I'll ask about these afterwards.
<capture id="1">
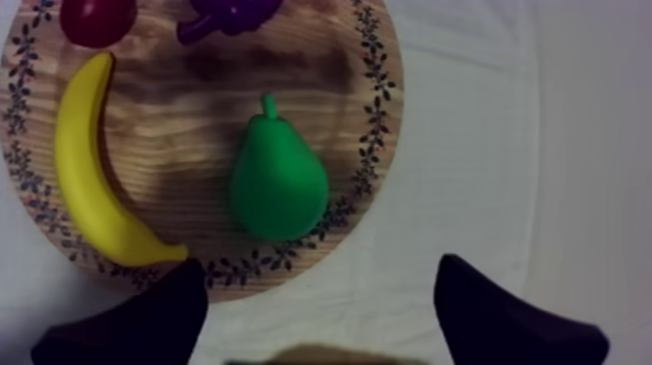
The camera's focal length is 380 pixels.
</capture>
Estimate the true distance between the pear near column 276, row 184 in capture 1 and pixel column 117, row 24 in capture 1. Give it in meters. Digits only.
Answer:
0.145
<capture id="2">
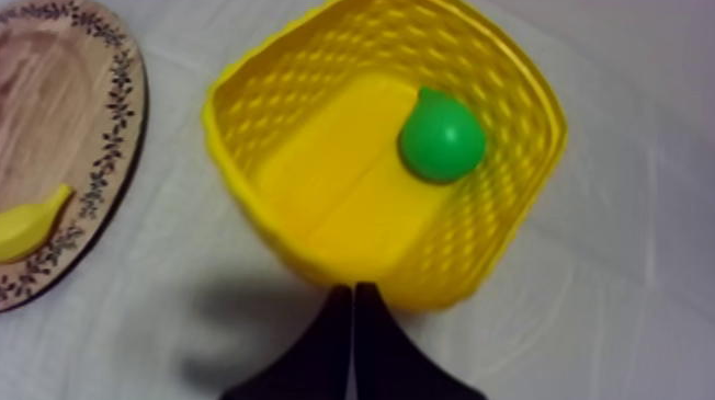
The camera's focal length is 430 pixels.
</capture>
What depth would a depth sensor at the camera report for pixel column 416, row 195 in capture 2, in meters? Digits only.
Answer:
0.328
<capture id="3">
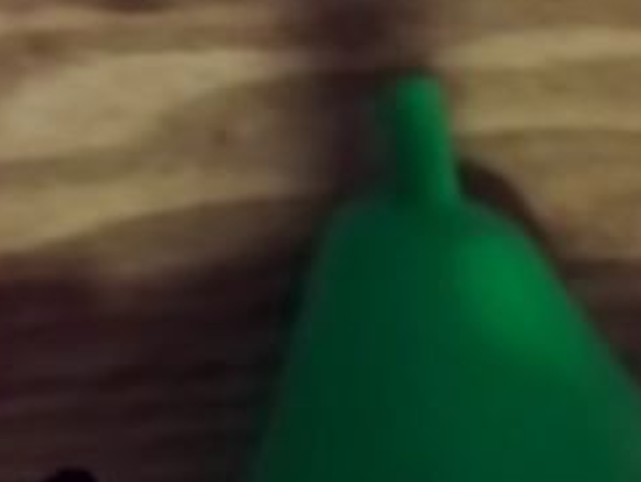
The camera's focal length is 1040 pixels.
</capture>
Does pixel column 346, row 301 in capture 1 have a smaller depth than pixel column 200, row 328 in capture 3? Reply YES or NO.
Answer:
NO
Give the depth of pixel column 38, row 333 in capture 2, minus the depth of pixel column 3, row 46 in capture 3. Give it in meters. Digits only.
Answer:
0.085
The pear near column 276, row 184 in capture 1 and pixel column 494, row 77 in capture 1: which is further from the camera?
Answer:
pixel column 494, row 77 in capture 1
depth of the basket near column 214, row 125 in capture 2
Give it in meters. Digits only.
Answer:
0.203
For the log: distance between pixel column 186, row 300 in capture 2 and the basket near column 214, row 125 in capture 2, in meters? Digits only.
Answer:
0.133
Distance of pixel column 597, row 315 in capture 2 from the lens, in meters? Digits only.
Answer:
0.328
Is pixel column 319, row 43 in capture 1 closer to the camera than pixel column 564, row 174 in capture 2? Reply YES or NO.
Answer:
YES
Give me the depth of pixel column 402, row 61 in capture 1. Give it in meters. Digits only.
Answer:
0.293
